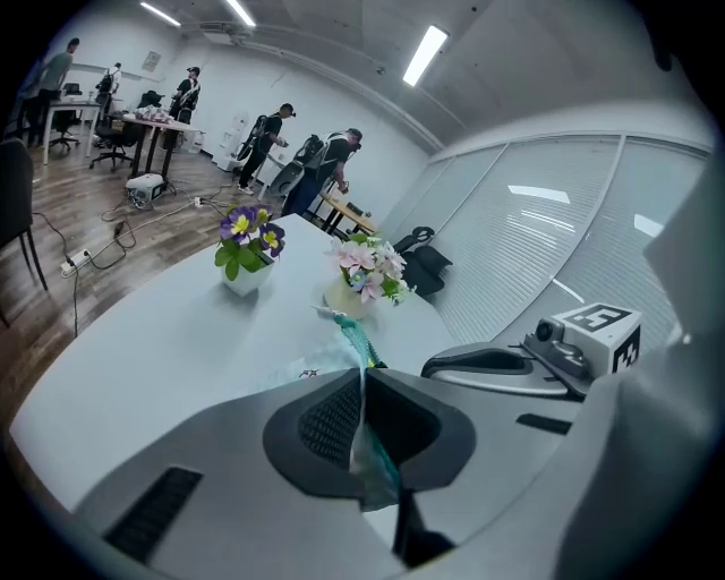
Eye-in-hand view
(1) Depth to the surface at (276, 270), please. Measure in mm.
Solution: 379
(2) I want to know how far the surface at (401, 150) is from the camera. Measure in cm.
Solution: 279.8
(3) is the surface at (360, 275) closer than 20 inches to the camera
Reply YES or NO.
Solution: YES.
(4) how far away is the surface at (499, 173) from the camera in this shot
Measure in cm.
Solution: 105.7
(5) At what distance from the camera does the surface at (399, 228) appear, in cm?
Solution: 243.4
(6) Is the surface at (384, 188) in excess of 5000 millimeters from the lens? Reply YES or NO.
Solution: NO.
